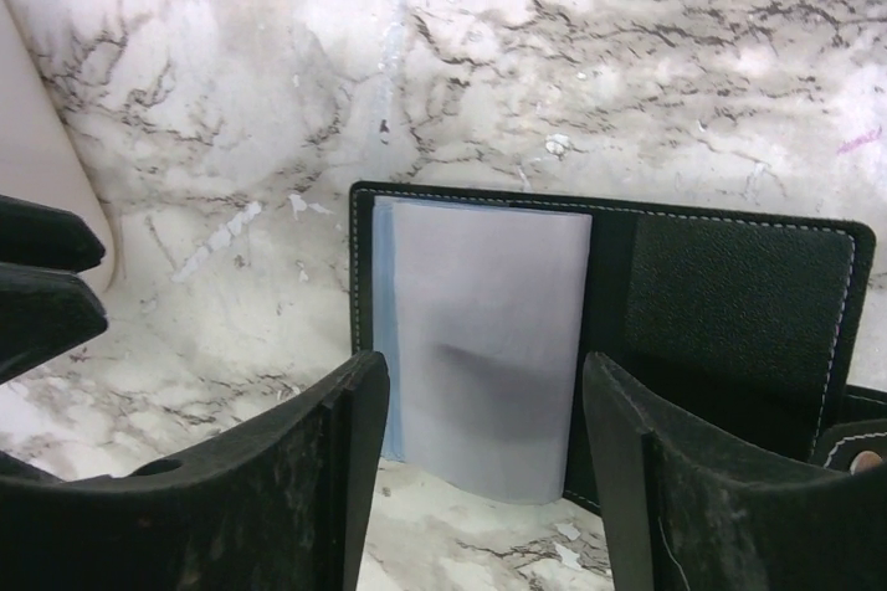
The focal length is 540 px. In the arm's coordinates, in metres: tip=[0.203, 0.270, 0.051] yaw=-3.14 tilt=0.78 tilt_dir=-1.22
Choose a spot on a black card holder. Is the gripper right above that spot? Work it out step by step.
Black card holder: pixel (724, 292)
Going straight down, the gripper lands at: (506, 347)
Error right in the picture ≈ 0.062 m
Error up in the picture ≈ 0.020 m
Picture right, in the arm's axes = (cos(yaw), sin(yaw)) = (cos(-3.14), sin(-3.14)) = (-1.000, -0.002)
Picture up, in the arm's axes = (-sin(yaw), cos(yaw)) = (0.002, -1.000)
Move = error right · picture right + error up · picture up = 0.062 · (-1.000, -0.002) + 0.020 · (0.002, -1.000) = (-0.062, -0.020) m
New position = tip + move = (0.203, 0.270) + (-0.062, -0.020) = (0.141, 0.250) m
Length of the move = √((-0.062)² + (-0.020)²) = 0.065 m
Lined up (within 0.02 m)? 0.065 ≥ 0.02, so no
